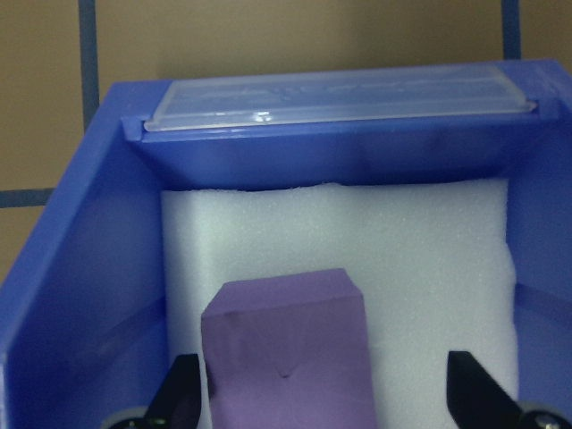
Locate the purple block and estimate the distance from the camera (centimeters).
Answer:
[286, 358], 14.7 centimeters

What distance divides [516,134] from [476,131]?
18 millimetres

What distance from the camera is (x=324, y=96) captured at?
0.17 meters

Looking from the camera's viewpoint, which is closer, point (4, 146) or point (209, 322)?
point (209, 322)

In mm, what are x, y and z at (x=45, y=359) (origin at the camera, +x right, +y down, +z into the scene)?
(-69, 41, 116)

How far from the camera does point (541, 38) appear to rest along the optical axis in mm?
227

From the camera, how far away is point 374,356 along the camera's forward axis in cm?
20.4

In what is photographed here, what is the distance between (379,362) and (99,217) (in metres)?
0.14

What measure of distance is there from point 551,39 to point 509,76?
0.08 meters

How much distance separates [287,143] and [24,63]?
175 millimetres

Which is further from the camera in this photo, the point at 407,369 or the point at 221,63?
the point at 221,63

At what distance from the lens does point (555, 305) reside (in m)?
0.17

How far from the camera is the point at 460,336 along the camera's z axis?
20.2cm

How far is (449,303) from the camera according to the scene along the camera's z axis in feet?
0.66

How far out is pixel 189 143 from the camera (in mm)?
172

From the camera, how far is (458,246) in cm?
20.2

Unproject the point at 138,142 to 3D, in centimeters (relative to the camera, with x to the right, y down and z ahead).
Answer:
(-6.2, -3.0, 17.1)

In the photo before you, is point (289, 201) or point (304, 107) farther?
point (289, 201)
